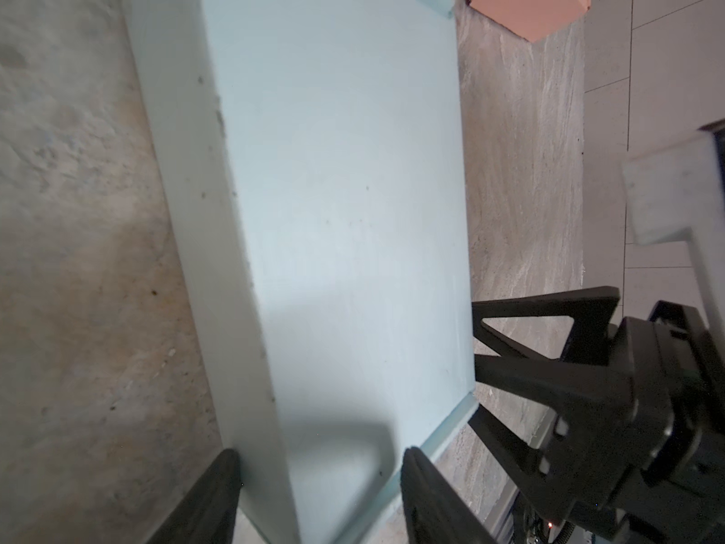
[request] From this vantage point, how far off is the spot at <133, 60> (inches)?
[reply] 3.0
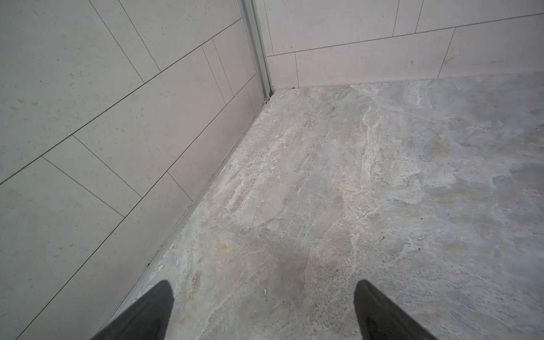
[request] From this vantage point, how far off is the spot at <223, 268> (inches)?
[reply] 9.9
